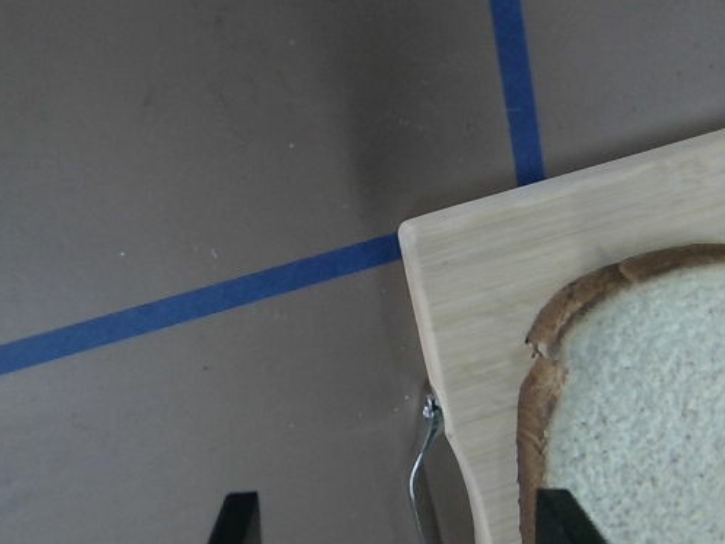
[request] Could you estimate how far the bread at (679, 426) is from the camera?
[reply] approximately 0.244m
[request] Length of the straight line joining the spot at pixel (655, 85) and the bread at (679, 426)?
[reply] approximately 0.119m
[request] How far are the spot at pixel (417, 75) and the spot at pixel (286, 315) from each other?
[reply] approximately 0.090m
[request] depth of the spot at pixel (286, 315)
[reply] approximately 0.231m
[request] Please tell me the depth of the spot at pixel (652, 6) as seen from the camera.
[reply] approximately 0.220m
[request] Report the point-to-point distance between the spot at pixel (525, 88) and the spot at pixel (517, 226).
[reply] approximately 0.045m
